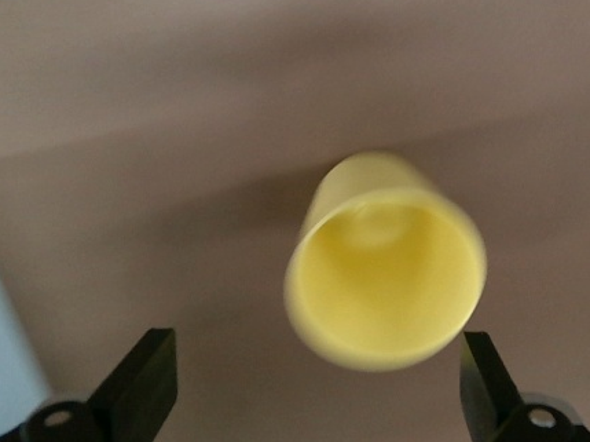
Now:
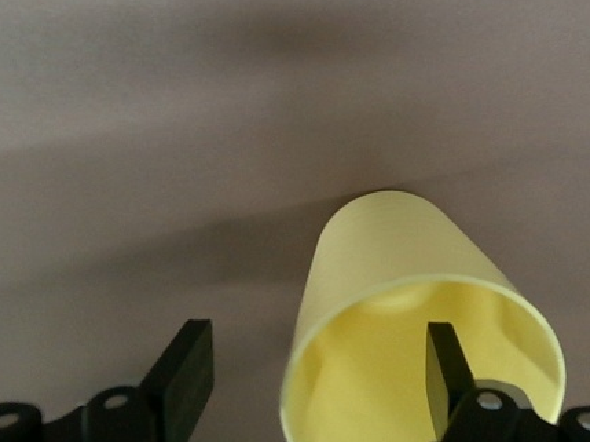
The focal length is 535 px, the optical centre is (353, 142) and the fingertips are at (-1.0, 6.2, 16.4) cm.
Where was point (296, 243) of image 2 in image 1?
[302, 195]
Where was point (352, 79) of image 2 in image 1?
[338, 73]
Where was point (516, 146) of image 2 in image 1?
[466, 115]
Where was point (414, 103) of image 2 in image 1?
[386, 88]
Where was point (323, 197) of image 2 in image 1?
[322, 160]
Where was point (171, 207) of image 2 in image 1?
[205, 175]
